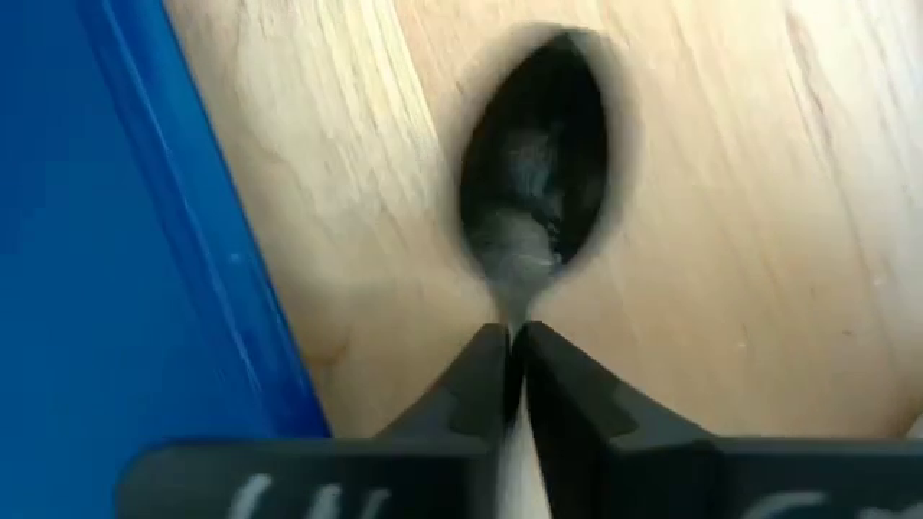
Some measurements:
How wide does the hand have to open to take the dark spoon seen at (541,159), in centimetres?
2.6cm
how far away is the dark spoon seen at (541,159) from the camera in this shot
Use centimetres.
8.3cm
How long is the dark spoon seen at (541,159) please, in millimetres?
50mm
